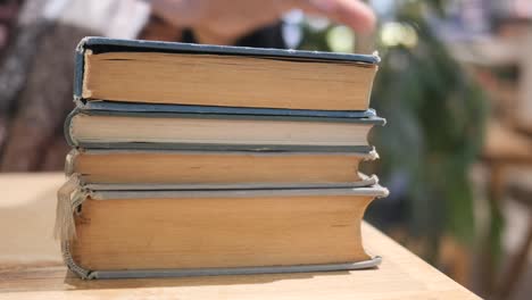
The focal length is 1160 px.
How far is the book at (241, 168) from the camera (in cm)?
76.3
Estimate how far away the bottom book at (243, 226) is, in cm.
76.8
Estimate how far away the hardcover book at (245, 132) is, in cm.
75.5
